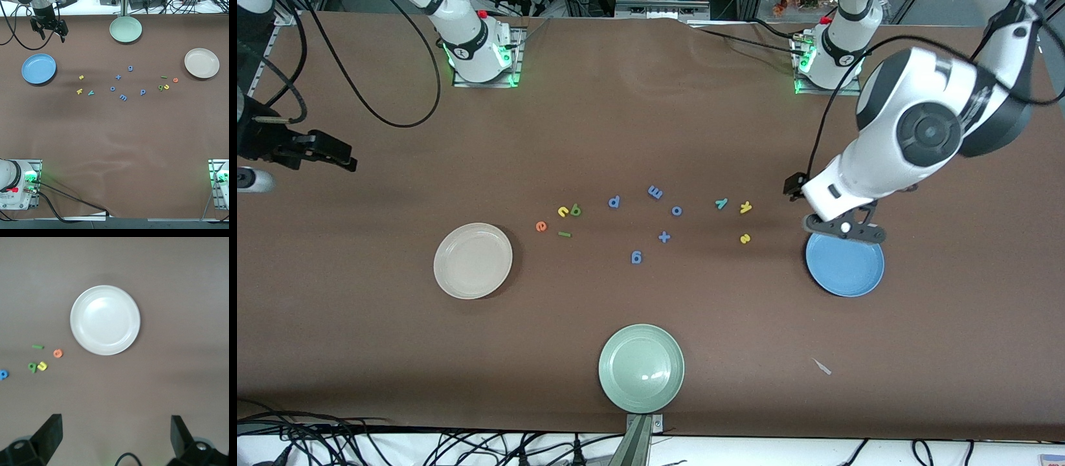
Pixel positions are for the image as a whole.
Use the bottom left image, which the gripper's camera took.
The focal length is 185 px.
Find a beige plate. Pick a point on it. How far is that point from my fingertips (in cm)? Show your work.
Where the fingertips would meet: at (118, 419), depth ≈ 16.4 cm
Beige plate: at (105, 320), depth ≈ 54.8 cm
Forward = object depth − fingertip depth = 54.8 − 16.4 = 38.4 cm
Right of the fingertips ≈ -6.3 cm
Down from the fingertips ≈ -15.5 cm
Distance = √(forward² + right² + down²) = √(38.4² + (-6.3)² + (-15.5)²) = 41.9 cm
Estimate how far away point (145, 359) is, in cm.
57.6
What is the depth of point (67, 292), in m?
0.537
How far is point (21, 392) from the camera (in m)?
0.615
